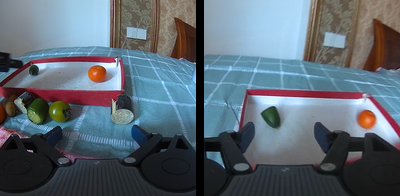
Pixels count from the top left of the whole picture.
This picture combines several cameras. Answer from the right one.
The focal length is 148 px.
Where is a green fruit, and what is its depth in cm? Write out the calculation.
Location: (271, 117)
Opposite edges: (266, 108), (278, 127)
Size in the image = sqrt((278 - 266)^2 + (127 - 108)^2) = 22 px
Actual size: about 4.1 cm
Depth = focal length * actual size / size in the image = 148 * 4.1 / 22 = 27.6 cm
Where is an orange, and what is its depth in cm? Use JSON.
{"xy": [366, 119], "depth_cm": 27.5}
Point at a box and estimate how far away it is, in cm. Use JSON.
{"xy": [305, 93], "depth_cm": 33.8}
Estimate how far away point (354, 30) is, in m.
0.919
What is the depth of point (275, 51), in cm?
89.9
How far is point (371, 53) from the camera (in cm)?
107.2
